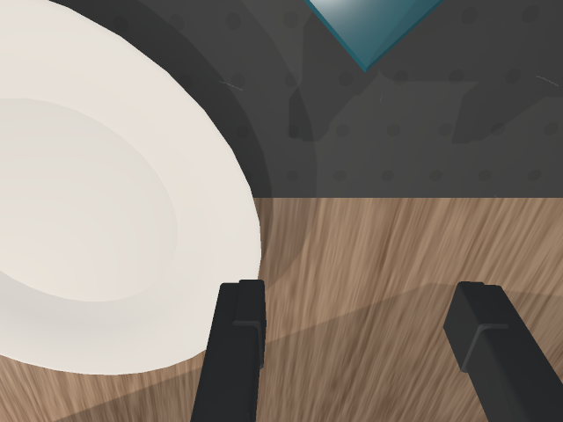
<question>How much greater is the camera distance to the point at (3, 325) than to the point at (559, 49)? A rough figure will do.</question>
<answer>9 centimeters.</answer>
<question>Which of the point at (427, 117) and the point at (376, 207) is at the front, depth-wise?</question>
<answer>The point at (427, 117).</answer>
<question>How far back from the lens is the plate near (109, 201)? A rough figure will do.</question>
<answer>22 centimeters.</answer>
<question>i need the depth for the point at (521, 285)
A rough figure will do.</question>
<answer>25 centimeters.</answer>
